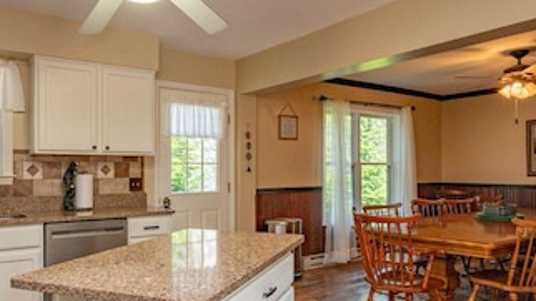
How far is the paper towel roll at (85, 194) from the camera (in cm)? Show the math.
Opposite edges: (84, 173), (84, 210)
Physical size ≈ 30.8 cm
Apparent size = 210 - 173 = 37 px
Focal length ≈ 460 px
Depth = focal length · physical size / apparent size = 460 · 30.8 / 37 = 382.9 cm
